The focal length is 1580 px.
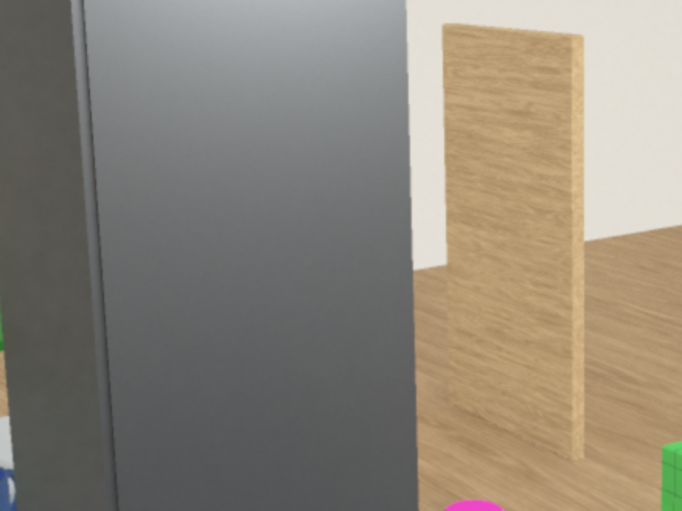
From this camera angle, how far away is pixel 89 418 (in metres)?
1.164

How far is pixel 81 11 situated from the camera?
107.5 cm

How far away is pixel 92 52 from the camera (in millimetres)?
1080

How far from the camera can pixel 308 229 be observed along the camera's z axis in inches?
46.46

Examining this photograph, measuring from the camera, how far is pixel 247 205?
115.4 cm

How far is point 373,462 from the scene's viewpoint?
48.98 inches

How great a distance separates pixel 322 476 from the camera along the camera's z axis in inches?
48.25

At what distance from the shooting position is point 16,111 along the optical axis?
124.1 cm

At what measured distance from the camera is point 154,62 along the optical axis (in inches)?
43.38
